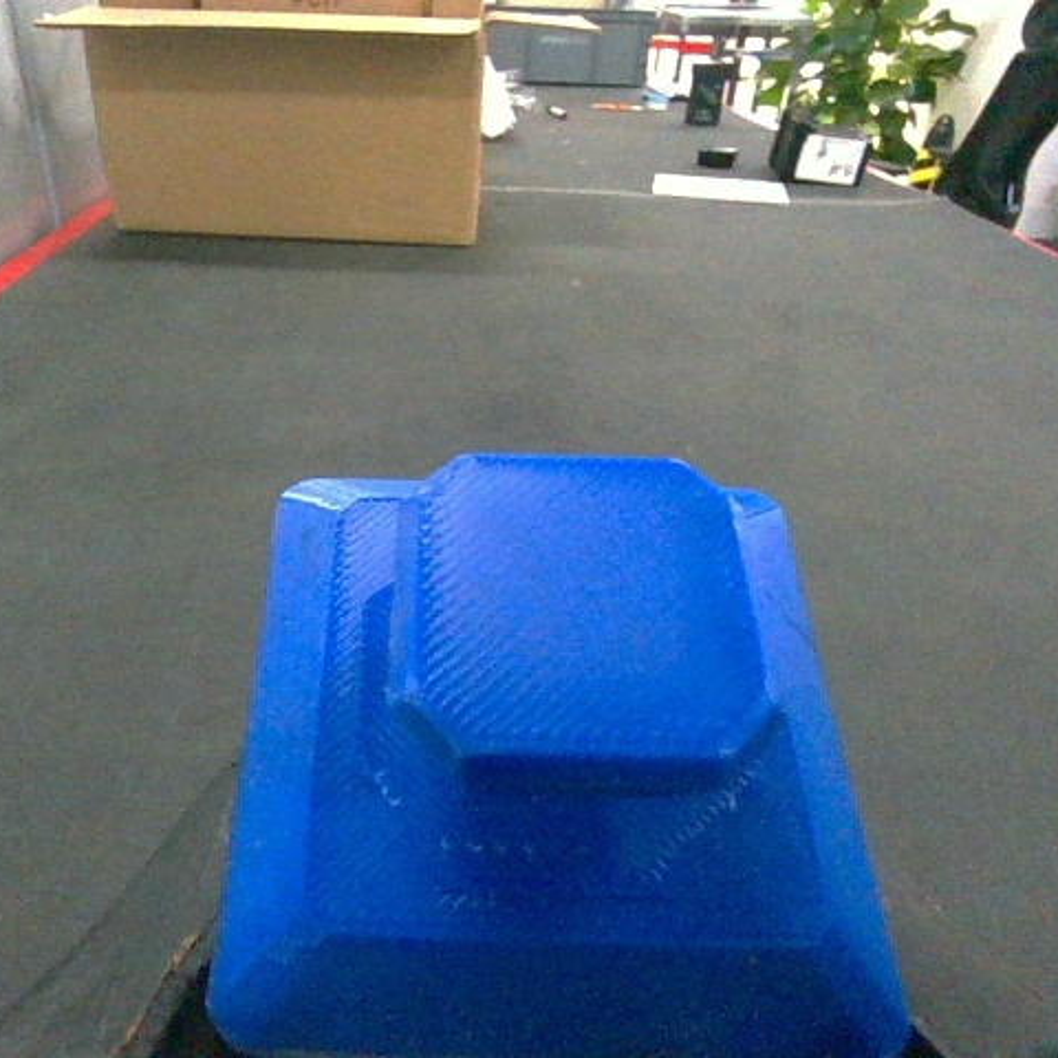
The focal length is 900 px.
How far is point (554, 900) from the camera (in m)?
0.06
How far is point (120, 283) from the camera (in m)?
0.96
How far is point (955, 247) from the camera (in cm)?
118.9
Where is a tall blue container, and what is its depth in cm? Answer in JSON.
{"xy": [508, 792], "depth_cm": 6.0}
